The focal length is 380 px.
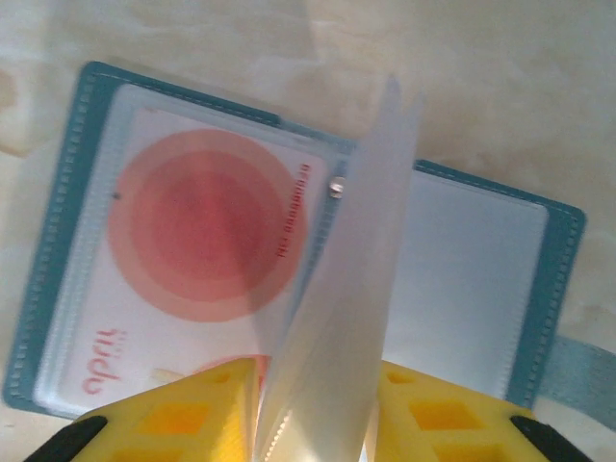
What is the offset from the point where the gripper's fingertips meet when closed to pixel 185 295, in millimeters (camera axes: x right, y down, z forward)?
(-35, -18, 12)

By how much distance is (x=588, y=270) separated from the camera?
0.416 feet

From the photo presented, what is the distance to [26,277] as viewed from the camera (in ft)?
0.373

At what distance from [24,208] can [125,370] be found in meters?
0.058

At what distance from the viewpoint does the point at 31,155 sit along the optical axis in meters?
0.112

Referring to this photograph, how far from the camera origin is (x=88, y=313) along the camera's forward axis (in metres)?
0.106

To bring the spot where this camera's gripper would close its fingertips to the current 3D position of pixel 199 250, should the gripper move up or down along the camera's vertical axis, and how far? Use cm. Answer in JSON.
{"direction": "up", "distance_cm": 3.1}

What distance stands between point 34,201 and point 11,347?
1.77 inches

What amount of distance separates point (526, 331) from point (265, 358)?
80 millimetres

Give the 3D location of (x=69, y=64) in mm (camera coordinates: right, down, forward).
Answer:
(-71, -51, 112)

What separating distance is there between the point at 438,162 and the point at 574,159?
0.047m

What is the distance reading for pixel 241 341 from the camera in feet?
0.350

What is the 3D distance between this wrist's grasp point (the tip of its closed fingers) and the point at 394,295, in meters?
0.036

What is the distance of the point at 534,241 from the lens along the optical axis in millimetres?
115

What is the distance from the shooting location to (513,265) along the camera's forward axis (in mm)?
114

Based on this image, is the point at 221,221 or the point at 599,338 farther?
the point at 599,338

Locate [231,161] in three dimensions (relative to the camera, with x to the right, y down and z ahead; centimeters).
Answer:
(-2.1, -2.1, 10.6)

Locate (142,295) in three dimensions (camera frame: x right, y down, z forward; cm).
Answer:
(-4.6, 1.7, 10.5)

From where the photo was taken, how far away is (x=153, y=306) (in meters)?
0.105

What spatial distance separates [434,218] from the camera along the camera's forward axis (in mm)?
112

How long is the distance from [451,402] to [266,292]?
56 mm

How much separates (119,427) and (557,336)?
0.426 ft

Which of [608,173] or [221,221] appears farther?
[608,173]

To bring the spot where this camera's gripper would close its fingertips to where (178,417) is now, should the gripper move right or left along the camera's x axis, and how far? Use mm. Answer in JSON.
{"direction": "left", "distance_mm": 25}

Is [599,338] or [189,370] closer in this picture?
[189,370]
